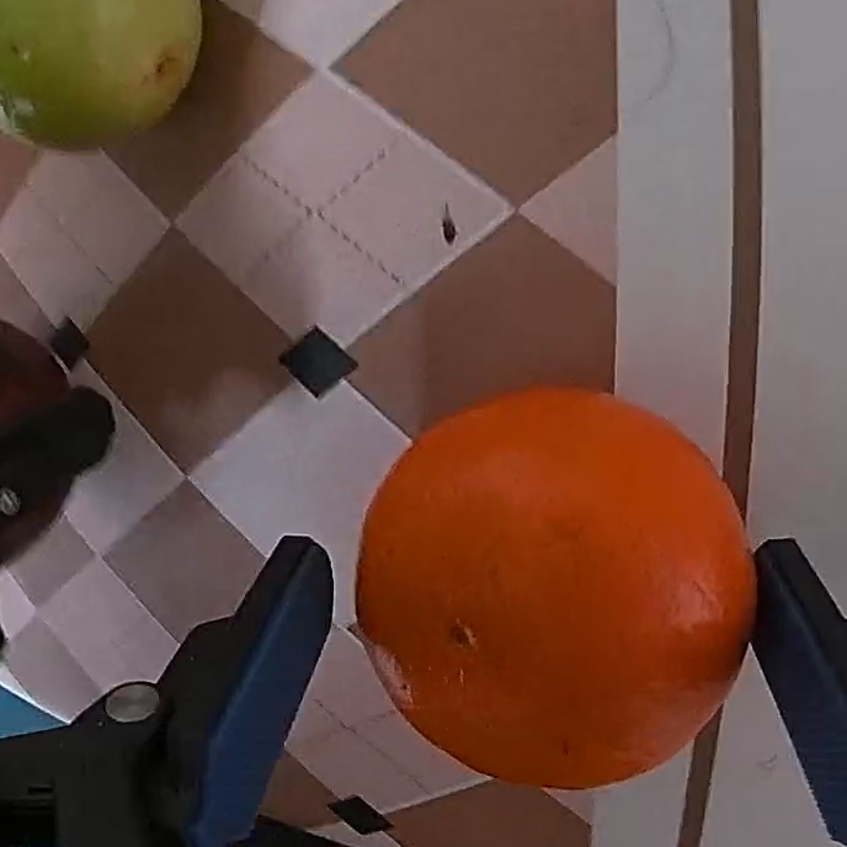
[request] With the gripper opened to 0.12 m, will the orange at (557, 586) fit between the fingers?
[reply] Yes.
